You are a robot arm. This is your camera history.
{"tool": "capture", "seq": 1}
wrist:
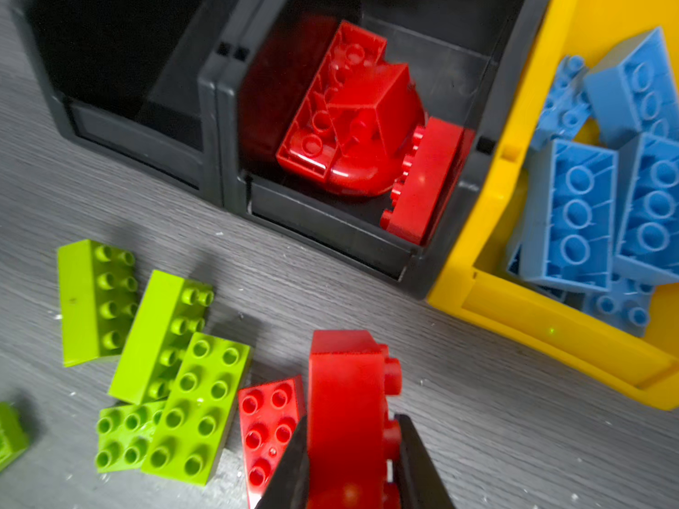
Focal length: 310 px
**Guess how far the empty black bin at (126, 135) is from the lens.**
~183 mm.

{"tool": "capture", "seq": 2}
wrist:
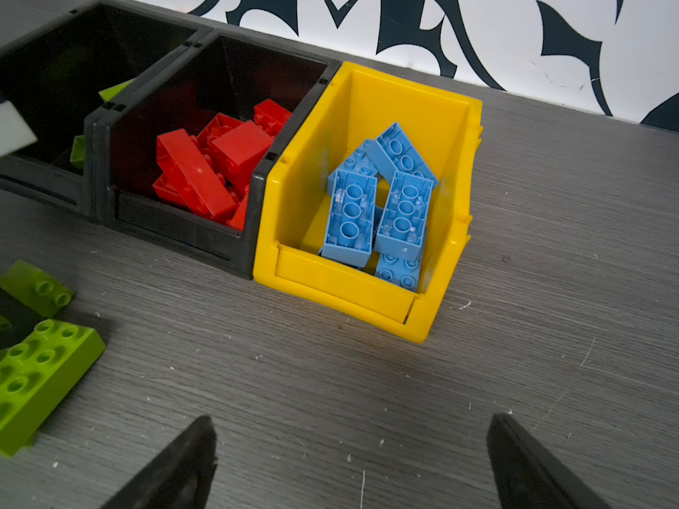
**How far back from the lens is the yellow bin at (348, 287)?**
~197 mm.

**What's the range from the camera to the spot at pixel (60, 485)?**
~175 mm.

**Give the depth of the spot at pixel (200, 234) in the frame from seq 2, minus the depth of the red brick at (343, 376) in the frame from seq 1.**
137 mm.

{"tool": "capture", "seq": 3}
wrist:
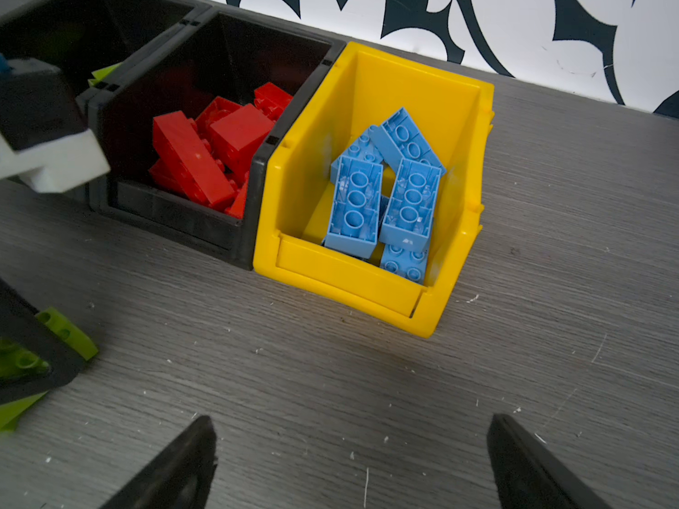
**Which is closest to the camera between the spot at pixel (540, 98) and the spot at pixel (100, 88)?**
The spot at pixel (100, 88).

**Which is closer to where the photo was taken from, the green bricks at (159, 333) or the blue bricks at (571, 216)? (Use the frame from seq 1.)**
The blue bricks.

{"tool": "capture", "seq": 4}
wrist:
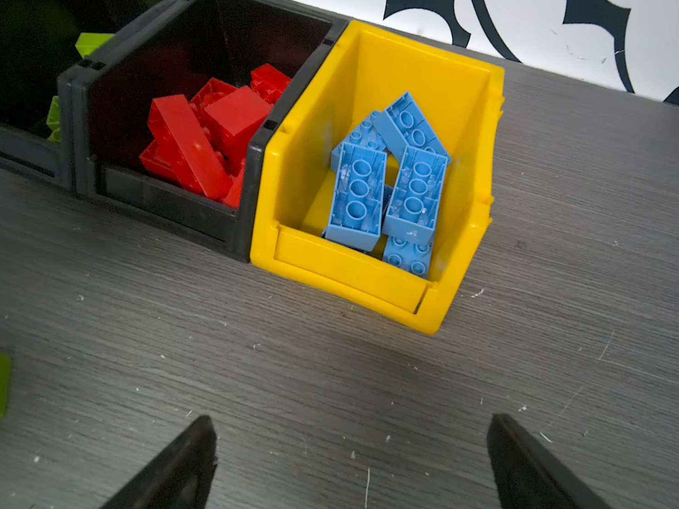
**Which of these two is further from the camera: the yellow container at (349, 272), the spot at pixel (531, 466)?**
The yellow container at (349, 272).

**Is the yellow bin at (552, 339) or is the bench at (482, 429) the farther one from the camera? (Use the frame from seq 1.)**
The bench.

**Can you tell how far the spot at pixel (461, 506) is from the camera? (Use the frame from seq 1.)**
~163 mm.

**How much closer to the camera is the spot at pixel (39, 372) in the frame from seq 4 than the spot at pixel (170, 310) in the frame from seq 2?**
43 mm.

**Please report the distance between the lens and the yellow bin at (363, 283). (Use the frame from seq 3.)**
~187 mm.

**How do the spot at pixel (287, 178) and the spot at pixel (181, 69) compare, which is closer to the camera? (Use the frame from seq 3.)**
The spot at pixel (287, 178).

